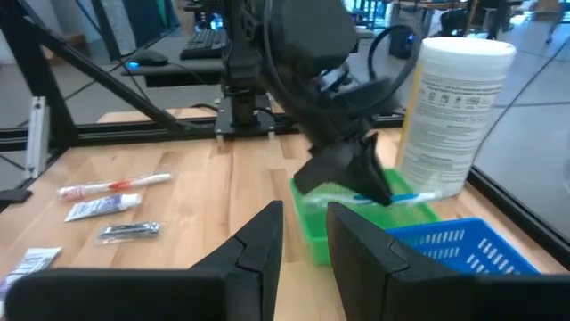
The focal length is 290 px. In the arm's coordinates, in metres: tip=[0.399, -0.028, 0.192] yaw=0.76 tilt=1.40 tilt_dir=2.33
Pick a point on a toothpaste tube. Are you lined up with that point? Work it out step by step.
Toothpaste tube: at (116, 203)
Spot straight below the gripper: below the picture
Error right in the picture ≈ -0.251 m
Error up in the picture ≈ 0.241 m
Picture right, in the arm's axes = (cos(yaw), sin(yaw)) = (cos(0.76), sin(0.76)) = (0.725, 0.689)
Picture up, in the arm's axes = (-sin(yaw), cos(yaw)) = (-0.689, 0.725)
Move = error right * picture right + error up * picture up = -0.251 * (0.725, 0.689) + 0.241 * (-0.689, 0.725) = (-0.348, 0.002) m
Goal = tip + move = (0.399, -0.028) + (-0.348, 0.002) = (0.051, -0.026) m
Length of the move = sqrt((-0.348)^2 + 0.002^2) = 0.348 m
Lined up (within 0.02 m)? 0.348 >= 0.02, so no
